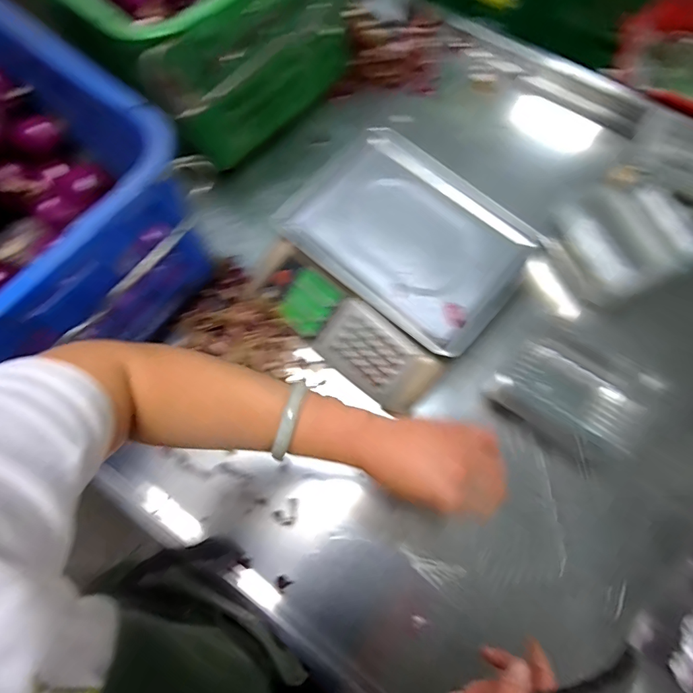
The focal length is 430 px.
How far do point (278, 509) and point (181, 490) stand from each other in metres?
0.15

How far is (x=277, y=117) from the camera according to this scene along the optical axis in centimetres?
80.7

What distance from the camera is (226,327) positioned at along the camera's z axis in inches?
26.82

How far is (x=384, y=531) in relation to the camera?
646 millimetres

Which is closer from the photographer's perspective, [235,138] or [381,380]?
[381,380]

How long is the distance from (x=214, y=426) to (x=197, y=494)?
36.1 cm

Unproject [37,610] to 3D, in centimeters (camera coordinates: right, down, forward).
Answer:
(-11.8, 10.0, 16.4)

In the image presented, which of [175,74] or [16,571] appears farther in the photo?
[175,74]

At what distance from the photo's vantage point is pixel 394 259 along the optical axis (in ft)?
2.12

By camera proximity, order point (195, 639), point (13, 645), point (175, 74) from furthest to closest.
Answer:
point (175, 74) → point (195, 639) → point (13, 645)

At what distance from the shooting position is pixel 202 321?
2.241 ft

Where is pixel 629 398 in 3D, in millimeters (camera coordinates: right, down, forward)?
(372, 68, 564)

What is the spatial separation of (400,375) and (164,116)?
44.7 cm

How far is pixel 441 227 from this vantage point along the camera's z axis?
0.65 m

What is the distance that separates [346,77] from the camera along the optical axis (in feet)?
2.73

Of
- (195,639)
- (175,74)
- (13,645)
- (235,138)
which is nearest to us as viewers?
(13,645)

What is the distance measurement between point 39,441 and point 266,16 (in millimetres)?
673

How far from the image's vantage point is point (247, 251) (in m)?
0.78

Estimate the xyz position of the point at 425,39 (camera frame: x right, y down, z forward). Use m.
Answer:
(0.161, -0.627, 0.878)

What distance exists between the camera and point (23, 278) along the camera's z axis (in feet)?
1.42

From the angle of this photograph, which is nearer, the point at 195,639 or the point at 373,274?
the point at 195,639

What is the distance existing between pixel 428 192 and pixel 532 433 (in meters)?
0.39

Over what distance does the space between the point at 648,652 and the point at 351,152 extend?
2.800 feet
